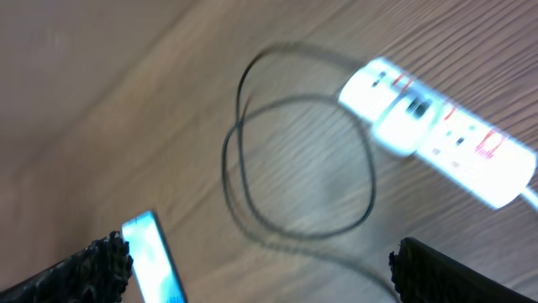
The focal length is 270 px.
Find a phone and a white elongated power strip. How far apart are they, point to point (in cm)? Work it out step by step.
Phone: pixel (155, 273), depth ≈ 43.2 cm
White elongated power strip: pixel (424, 126), depth ≈ 27.1 cm
Difference in the image plane ≈ 40.0 cm
Depth difference = 43.2 - 27.1 = 16.1 cm
Straight-line distance = sqrt(difference in the image plane^2 + depth difference^2) = sqrt(40.0^2 + 16.1^2) = 43.1 cm
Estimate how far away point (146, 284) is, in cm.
43.8
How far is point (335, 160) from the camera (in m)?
0.355
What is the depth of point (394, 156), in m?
0.331
